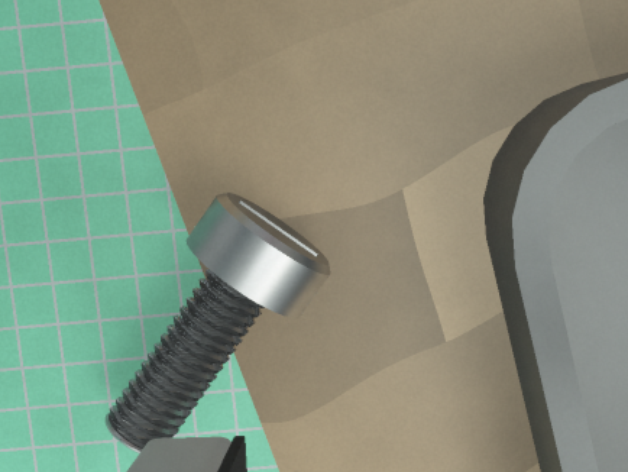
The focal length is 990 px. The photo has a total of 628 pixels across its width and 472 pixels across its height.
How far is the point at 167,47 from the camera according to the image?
0.231m

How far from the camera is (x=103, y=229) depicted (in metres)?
0.237

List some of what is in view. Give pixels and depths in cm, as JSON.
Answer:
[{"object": "bolt", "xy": [217, 313], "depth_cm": 21.5}]

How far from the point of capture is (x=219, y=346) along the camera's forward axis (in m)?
0.218

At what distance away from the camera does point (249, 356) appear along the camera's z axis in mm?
238

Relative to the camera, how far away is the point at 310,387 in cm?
23.9

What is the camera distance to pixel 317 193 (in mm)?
233

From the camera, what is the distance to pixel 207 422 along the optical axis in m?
0.241

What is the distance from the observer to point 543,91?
0.227 metres
